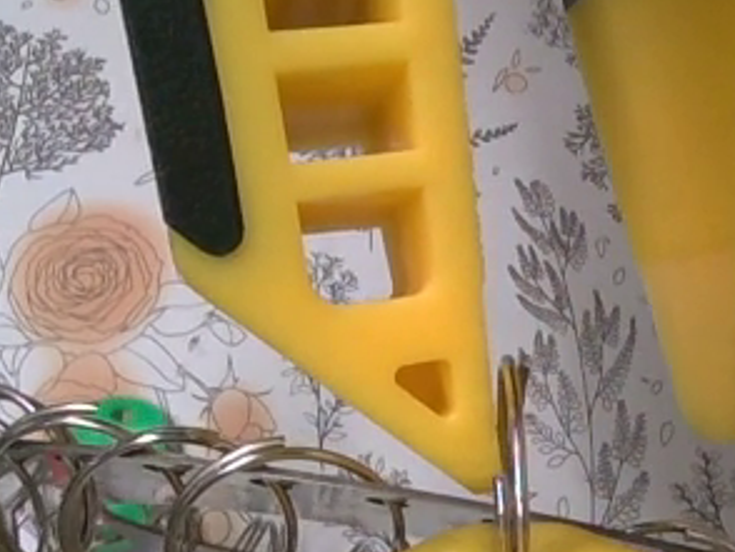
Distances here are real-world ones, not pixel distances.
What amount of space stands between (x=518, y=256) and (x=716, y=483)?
0.276ft

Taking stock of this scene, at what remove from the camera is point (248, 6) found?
0.254 ft

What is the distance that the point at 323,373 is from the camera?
0.087 m

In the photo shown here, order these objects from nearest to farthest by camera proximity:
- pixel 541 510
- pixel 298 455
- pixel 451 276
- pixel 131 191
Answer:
pixel 451 276
pixel 298 455
pixel 541 510
pixel 131 191

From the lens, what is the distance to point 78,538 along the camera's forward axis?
20.7cm

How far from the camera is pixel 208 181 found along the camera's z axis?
0.266ft

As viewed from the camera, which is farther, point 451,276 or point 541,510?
point 541,510

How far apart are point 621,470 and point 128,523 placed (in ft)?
0.409

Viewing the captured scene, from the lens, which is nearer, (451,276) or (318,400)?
(451,276)

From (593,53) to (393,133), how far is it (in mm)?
48

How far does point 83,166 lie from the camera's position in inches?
11.28

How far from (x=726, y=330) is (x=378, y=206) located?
3.9cm

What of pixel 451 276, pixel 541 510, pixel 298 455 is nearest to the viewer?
pixel 451 276

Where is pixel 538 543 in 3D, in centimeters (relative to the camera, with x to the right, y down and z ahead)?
(1.5, 2.3, 8.5)

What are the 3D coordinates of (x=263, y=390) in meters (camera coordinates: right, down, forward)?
(-0.026, 0.030, 0.264)

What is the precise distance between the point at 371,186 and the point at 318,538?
0.587ft

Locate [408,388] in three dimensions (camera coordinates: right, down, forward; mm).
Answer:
(4, 10, 90)

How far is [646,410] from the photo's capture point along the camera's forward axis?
10.56 inches

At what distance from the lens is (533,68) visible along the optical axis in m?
0.311

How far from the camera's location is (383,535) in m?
0.245

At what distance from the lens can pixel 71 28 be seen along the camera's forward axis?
0.999 feet

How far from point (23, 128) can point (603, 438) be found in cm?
18.5
